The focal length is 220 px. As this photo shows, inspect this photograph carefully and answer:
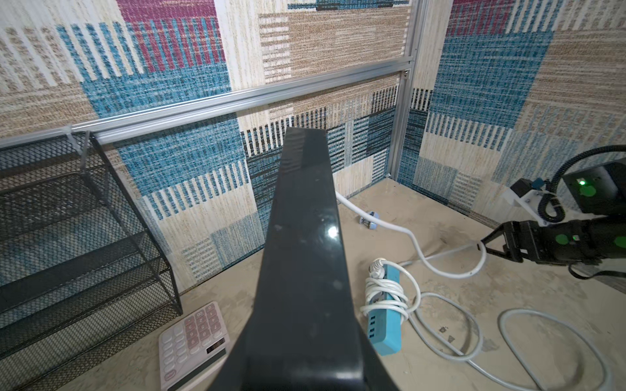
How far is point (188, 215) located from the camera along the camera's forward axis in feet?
1.50

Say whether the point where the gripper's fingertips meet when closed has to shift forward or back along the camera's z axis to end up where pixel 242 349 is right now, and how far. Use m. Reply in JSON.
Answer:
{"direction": "back", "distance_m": 0.023}

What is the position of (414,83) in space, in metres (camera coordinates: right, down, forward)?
(0.357, -0.318, 0.699)

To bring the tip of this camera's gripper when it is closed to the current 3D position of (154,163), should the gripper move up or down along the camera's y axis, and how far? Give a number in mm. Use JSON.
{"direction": "up", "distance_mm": 93}

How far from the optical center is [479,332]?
40.6 centimetres

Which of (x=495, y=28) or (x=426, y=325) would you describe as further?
(x=495, y=28)

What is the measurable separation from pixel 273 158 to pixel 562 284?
2.265ft

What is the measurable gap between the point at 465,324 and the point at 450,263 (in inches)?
5.34

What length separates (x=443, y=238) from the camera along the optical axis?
587 mm

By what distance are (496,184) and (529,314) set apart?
1.048 ft

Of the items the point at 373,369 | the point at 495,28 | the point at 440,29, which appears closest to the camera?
the point at 373,369

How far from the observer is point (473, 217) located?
0.69 metres

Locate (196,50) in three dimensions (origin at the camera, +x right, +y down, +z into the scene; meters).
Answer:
(-0.172, -0.213, 0.356)

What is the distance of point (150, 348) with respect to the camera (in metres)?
0.43

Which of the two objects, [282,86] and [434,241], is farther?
[434,241]

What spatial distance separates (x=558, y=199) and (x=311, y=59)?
522 millimetres

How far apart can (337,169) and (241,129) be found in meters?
0.34

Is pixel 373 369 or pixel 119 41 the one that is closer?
pixel 373 369

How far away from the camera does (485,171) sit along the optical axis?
623mm

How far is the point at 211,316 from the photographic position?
1.520 feet

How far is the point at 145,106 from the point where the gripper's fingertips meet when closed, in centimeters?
39.0

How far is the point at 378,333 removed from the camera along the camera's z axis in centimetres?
37.7

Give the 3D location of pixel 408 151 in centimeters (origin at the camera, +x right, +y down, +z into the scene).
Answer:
(38.6, -13.2, 80.2)

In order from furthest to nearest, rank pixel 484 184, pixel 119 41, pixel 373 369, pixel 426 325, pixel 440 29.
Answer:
pixel 484 184
pixel 440 29
pixel 426 325
pixel 119 41
pixel 373 369

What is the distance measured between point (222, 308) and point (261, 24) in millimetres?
544

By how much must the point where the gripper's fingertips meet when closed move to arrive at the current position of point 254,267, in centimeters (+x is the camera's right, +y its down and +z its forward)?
(-12.4, 13.4, 46.5)

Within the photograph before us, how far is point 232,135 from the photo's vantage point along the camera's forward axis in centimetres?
45.4
